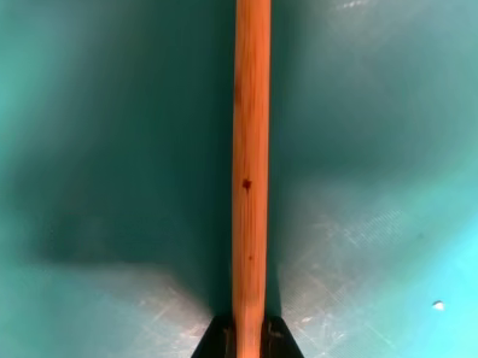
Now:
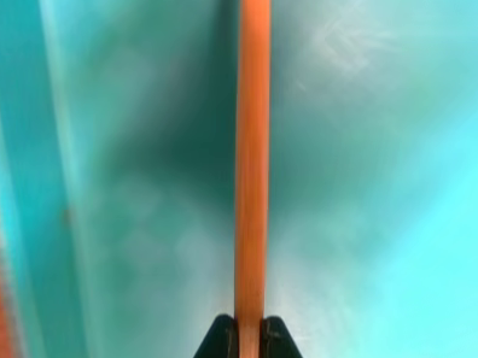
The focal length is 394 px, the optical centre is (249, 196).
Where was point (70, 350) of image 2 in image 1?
out of view
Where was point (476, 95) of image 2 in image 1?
out of view
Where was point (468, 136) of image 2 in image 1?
out of view
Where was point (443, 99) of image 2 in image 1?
out of view
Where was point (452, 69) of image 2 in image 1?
out of view
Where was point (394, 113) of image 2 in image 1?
out of view
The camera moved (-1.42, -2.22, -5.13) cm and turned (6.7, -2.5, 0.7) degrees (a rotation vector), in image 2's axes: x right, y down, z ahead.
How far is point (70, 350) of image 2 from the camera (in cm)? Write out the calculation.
Match in image 1: out of view, so can't triangulate
Estimated depth ≈ 13.6 cm
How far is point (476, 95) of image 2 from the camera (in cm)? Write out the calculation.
Match in image 1: out of view, so can't triangulate
Estimated depth ≈ 11.5 cm
